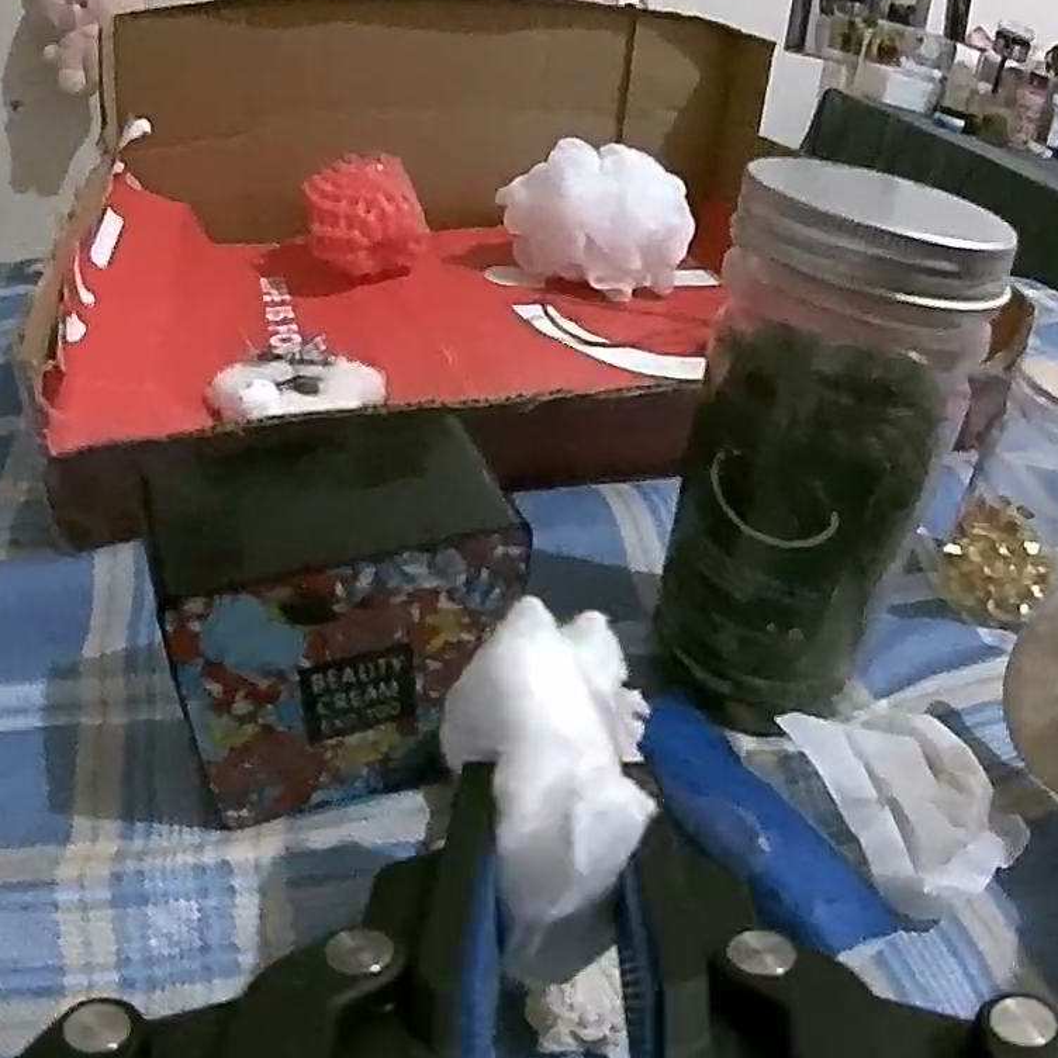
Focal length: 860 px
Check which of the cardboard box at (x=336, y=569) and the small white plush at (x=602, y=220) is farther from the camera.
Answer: the small white plush
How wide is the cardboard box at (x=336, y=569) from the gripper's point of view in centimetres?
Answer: 6.7 cm
